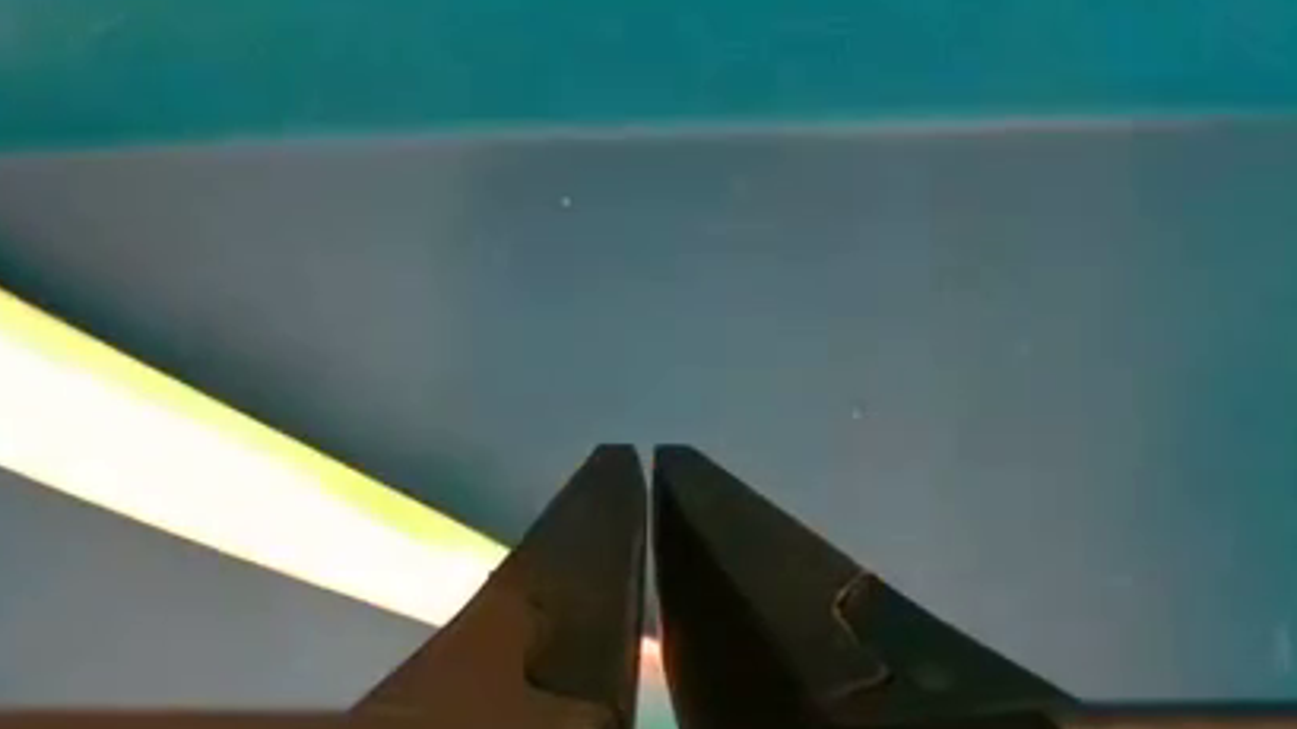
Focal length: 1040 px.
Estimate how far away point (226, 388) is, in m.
0.144
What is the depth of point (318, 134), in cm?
14.2
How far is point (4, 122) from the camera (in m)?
0.134
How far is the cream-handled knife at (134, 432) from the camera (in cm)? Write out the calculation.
Real span ≈ 2.0 cm
Edge pixels: (96, 506), (165, 374)
Span in pixels = √((165 − 96)² + (506 − 374)²) = 149 px
Distance = focal length × real span / span in pixels = 1040 × 2.0 / 149 = 14.0 cm
